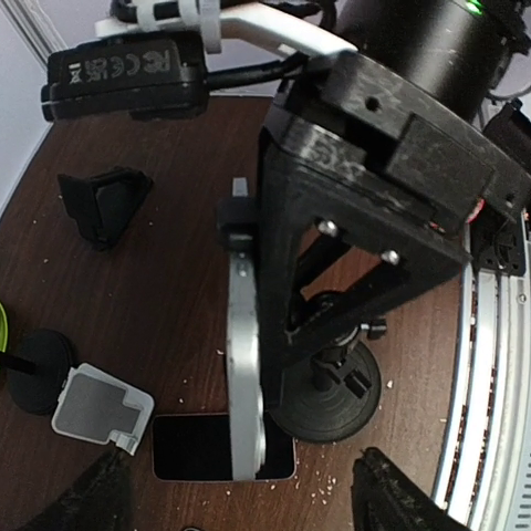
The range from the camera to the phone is 35.1 cm.
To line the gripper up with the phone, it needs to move 5.2 cm to the left.
